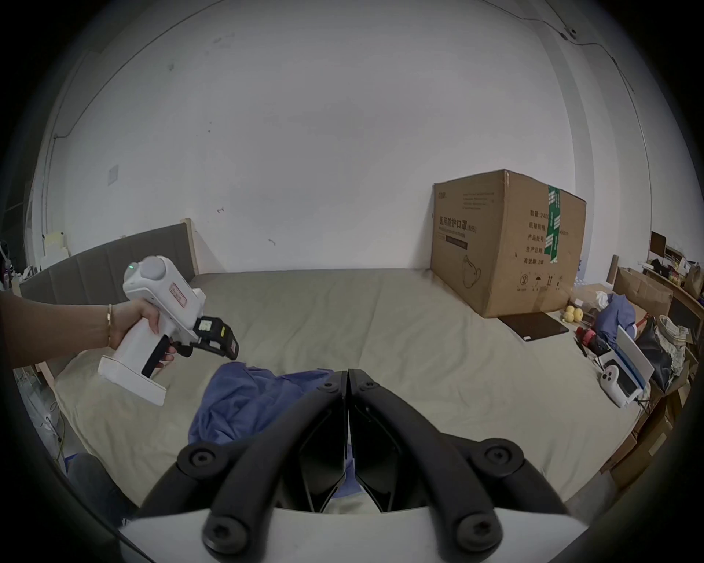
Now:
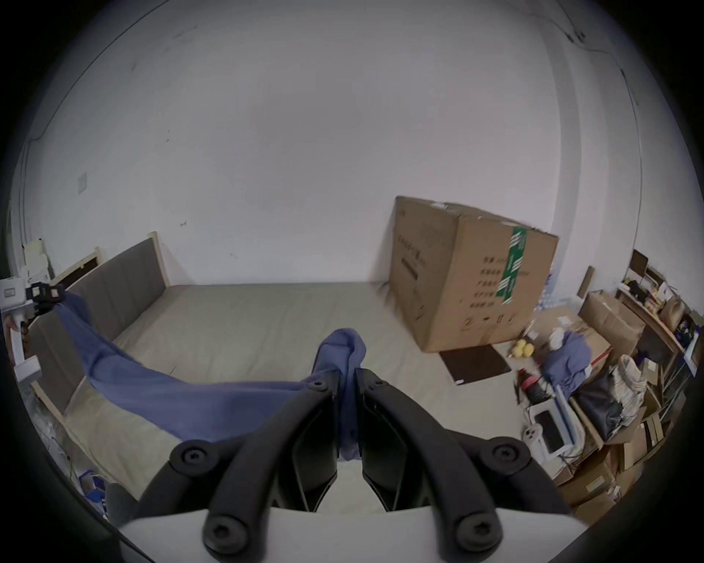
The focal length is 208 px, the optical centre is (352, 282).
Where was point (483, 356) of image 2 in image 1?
[540, 319]
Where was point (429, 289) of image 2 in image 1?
[482, 249]
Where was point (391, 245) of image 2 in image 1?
[431, 230]
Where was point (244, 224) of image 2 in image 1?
[285, 208]
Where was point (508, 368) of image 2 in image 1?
[566, 329]
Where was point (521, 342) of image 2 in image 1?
[570, 308]
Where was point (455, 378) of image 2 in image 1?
[522, 336]
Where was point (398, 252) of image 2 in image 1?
[440, 233]
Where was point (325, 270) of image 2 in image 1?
[366, 256]
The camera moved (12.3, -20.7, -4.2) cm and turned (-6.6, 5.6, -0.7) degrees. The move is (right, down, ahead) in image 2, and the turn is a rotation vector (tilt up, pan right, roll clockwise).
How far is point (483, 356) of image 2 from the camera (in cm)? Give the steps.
In image 1: (540, 319)
Lens distortion: too large to triangulate
Estimated depth ≈ 68.2 cm
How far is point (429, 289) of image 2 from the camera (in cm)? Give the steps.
In image 1: (482, 249)
Lens distortion: too large to triangulate
Estimated depth ≈ 69.8 cm
